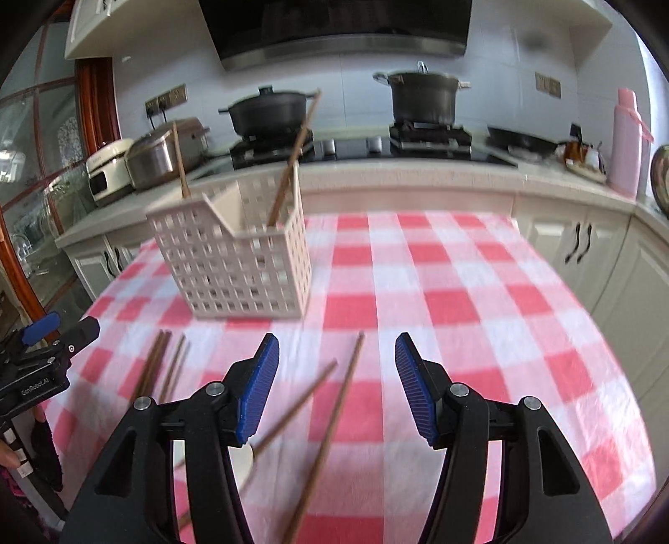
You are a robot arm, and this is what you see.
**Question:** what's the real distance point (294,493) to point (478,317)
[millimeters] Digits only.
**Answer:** 241

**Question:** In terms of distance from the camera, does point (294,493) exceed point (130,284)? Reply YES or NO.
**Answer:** NO.

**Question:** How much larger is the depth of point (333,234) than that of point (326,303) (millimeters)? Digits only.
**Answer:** 144

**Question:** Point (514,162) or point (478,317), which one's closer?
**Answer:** point (478,317)

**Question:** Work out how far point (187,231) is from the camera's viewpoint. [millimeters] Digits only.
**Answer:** 211

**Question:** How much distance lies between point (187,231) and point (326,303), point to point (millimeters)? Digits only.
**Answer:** 169

